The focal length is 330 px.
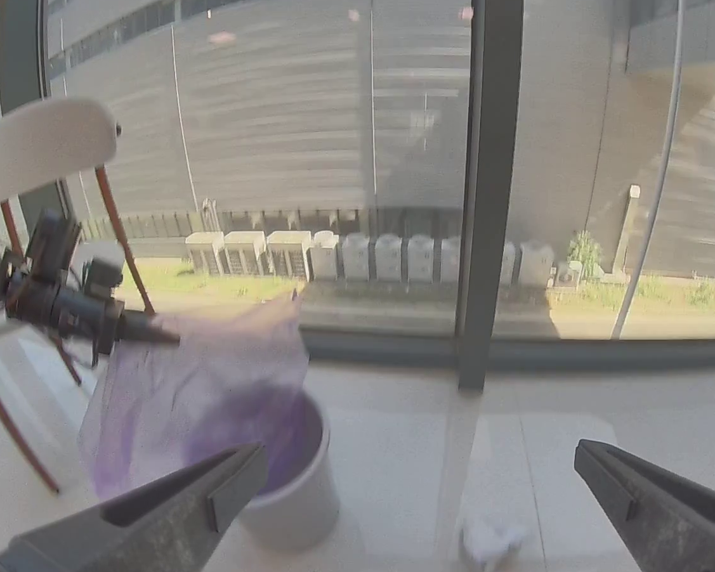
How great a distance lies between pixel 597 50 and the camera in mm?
487

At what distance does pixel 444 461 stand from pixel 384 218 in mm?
580

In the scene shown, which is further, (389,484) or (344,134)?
(344,134)

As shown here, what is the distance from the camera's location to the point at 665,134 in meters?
0.515

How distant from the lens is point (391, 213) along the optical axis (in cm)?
80.1

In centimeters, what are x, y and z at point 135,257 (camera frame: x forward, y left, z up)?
(110.1, 80.2, 9.8)

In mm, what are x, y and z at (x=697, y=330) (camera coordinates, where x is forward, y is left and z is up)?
(692, -1057, -146)

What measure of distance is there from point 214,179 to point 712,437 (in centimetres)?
147.8

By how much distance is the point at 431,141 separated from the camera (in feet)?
2.270

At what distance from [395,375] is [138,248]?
968 millimetres

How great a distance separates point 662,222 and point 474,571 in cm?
89.6

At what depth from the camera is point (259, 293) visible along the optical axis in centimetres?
103.2

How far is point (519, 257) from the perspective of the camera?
29.87 inches

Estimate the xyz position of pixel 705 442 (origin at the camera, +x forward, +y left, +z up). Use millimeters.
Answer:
(462, -802, -387)

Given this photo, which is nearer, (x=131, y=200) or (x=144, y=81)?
(x=144, y=81)

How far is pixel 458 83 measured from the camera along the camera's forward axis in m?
0.616

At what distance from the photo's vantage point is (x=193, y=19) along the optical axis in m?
0.678

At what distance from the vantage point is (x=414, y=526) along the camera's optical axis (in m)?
0.516

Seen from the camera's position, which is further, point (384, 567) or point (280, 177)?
point (280, 177)

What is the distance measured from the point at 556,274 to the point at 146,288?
1355mm

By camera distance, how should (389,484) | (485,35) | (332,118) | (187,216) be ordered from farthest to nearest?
(187,216) → (332,118) → (389,484) → (485,35)

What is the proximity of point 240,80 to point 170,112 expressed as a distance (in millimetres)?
245

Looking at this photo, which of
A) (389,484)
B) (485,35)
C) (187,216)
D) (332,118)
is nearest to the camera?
(485,35)
